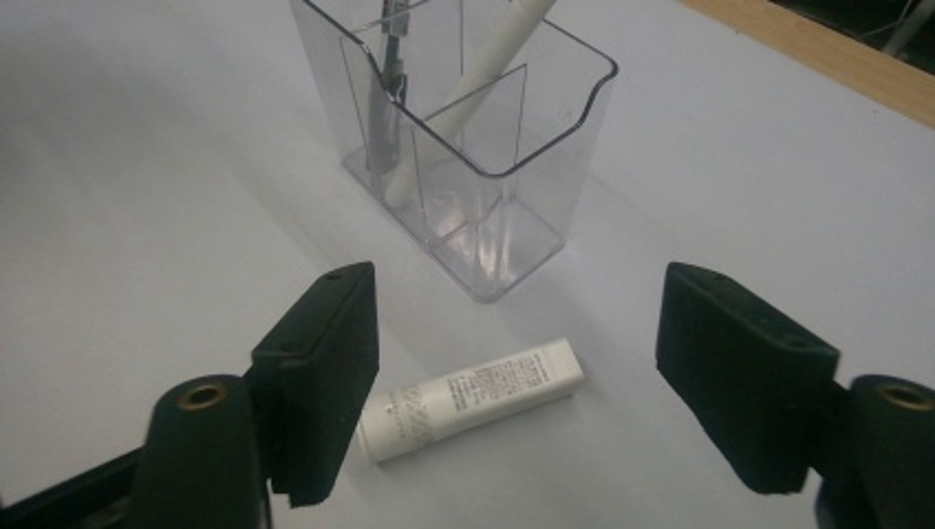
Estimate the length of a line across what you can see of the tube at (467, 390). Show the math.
True size ≈ 2.1 cm
Edge pixels: (462, 372), (478, 424)
Apparent size = √((478 − 462)² + (424 − 372)²) = 54 px
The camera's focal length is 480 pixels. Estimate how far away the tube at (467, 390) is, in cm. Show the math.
Distance from the camera = focal length × true size / apparent size = 480 × 2.1 / 54 = 18.7 cm
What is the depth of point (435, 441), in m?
0.181
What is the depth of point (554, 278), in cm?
23.5
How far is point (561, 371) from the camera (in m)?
0.187
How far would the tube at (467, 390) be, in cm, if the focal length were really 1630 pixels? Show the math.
Distance from the camera = focal length × true size / apparent size = 1630 × 2.1 / 54 = 63.4 cm
